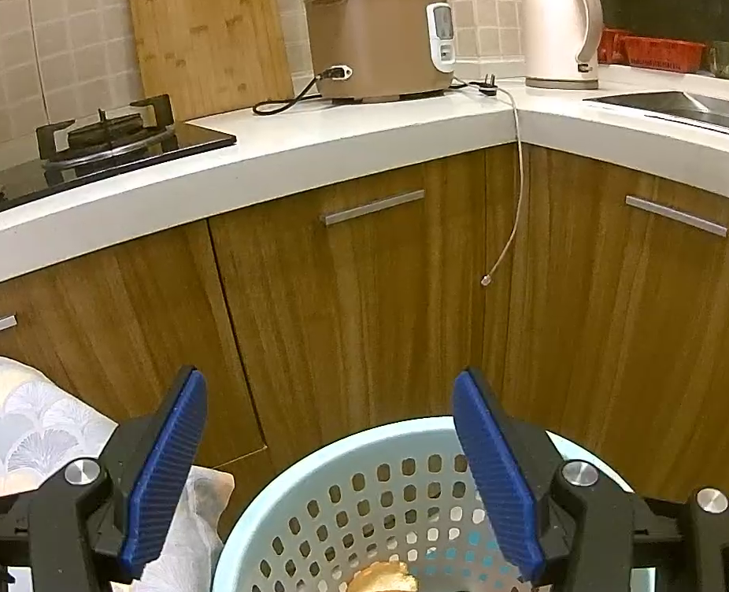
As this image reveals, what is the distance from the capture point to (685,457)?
54.9 cm

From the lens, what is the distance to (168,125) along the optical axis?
694mm

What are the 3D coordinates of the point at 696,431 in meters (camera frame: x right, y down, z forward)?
(0.449, 0.189, 0.525)

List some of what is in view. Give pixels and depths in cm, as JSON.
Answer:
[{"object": "light-blue perforated basket", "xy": [272, 544], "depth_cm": 29.3}, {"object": "wooden cabinets", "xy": [359, 284], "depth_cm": 61.9}]

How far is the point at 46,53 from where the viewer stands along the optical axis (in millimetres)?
726

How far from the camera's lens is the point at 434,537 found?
1.304ft

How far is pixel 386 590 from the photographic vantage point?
374mm

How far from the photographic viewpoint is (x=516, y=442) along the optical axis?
3.57 inches

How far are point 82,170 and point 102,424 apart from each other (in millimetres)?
367

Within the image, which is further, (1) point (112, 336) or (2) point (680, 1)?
(2) point (680, 1)

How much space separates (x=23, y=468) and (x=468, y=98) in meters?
0.777

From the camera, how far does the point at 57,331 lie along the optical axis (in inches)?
17.10

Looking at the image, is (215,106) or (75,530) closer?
(75,530)

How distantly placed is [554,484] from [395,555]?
1.260 feet

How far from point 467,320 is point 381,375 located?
16.6 centimetres

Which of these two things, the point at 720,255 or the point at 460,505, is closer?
the point at 460,505

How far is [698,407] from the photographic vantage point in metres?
0.514

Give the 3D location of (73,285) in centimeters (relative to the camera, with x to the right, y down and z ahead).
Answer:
(-29.3, -0.7, 42.7)
